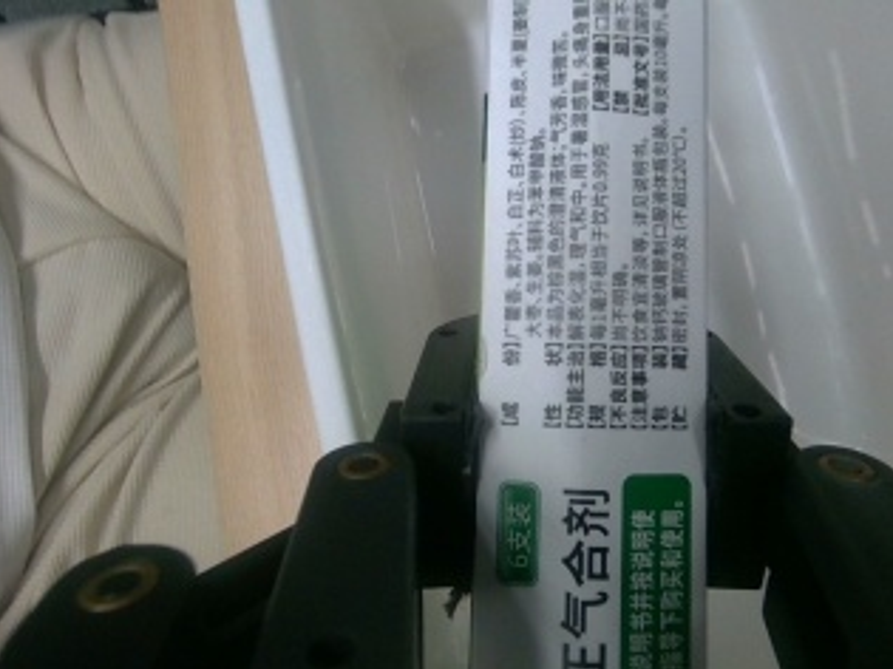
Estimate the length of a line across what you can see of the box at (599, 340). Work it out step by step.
Real size ≈ 2.9 cm
Edges: (479, 339), (703, 341)
Size in pixels = √((703 - 479)² + (341 - 339)²) = 224 px
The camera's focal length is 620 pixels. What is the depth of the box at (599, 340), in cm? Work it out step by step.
Depth = focal length · real size / size in pixels = 620 · 2.9 / 224 = 8.0 cm
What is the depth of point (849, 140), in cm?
24.7
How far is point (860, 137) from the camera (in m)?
0.243
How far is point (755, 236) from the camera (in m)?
0.252
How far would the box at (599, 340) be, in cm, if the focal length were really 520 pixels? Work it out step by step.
Depth = focal length · real size / size in pixels = 520 · 2.9 / 224 = 6.7 cm
